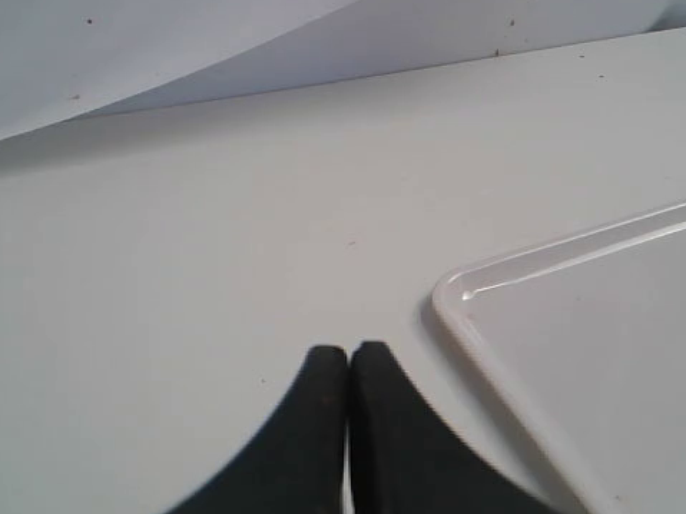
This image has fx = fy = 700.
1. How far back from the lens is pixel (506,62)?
67.8cm
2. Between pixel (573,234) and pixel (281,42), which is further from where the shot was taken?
pixel (281,42)
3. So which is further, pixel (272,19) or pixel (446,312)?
pixel (272,19)
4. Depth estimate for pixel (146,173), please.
56.1cm
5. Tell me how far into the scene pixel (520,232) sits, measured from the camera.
45.4cm
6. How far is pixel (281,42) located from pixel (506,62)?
21.9cm
